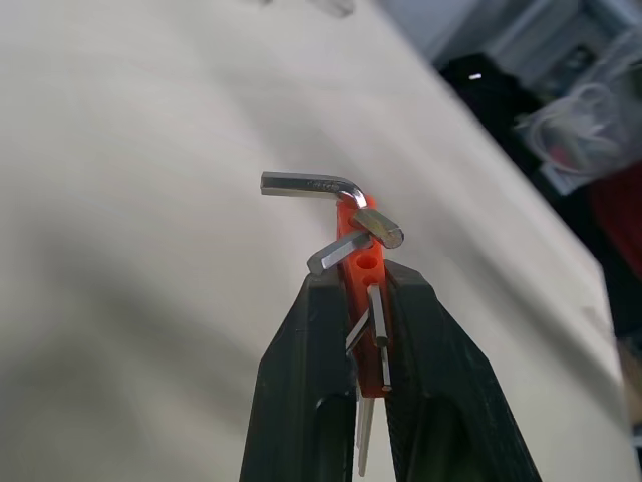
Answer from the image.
In this picture, how far from the camera is the hex key holder at [363, 271] (cm)?
9
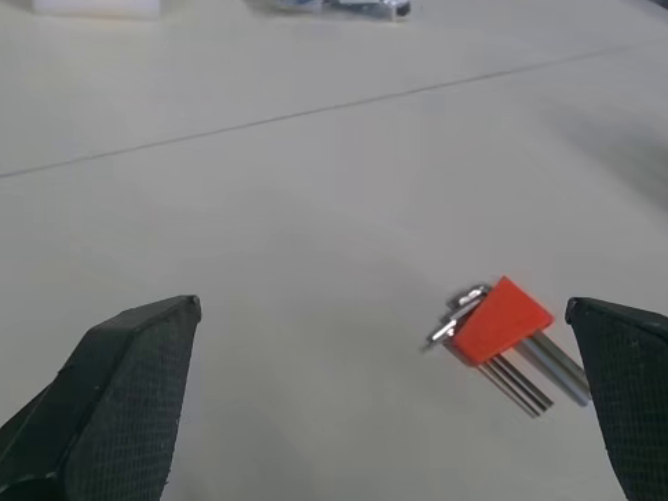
In this picture, how far from the camera is the point at [376, 29] (cm)?
45
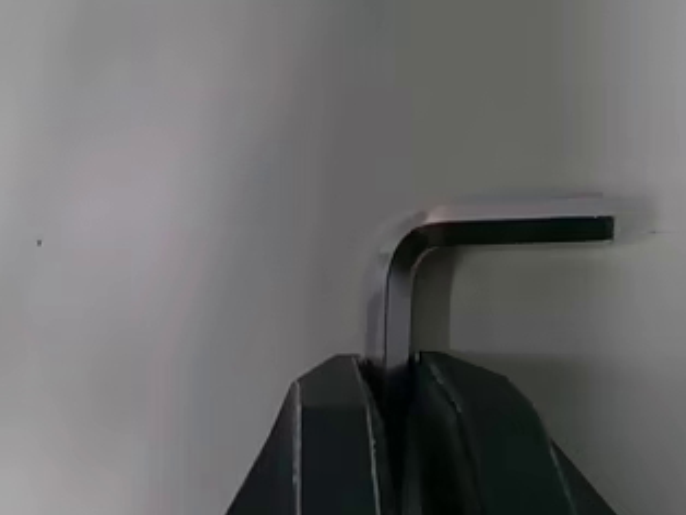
In this picture, how far from the camera is the loose hex key at [516, 232] (cm)?
10
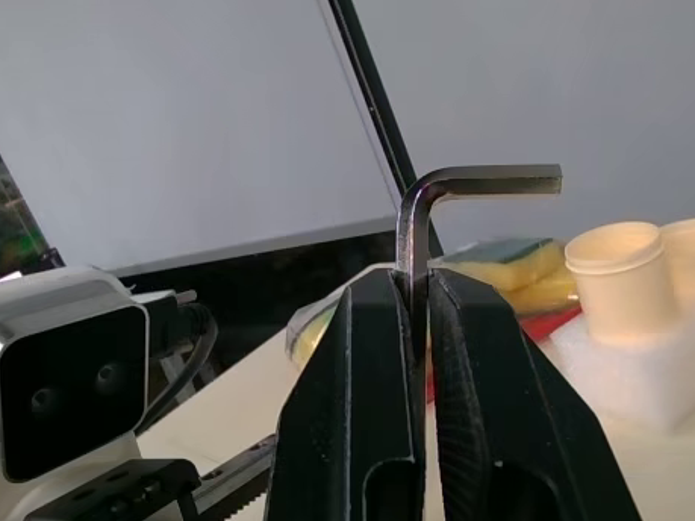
In this picture, how far from the camera is the point at [459, 382] (cm)?
7
